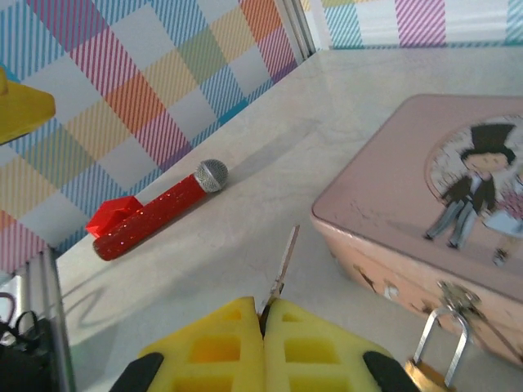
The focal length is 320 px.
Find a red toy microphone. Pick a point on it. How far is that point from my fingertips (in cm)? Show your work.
Where the fingertips would meet: at (262, 318), depth ~ 9.3 cm
Red toy microphone: at (209, 177), depth ~ 47.0 cm
Forward = object depth - fingertip depth = 47.0 - 9.3 = 37.7 cm
Right of the fingertips ~ -7.2 cm
Down from the fingertips ~ -6.4 cm
Straight-line distance = sqrt(forward**2 + right**2 + down**2) = sqrt(37.7**2 + (-7.2)**2 + (-6.4)**2) = 38.9 cm
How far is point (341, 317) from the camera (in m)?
0.28
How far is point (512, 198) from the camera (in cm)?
20.0
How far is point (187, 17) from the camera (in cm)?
63.2
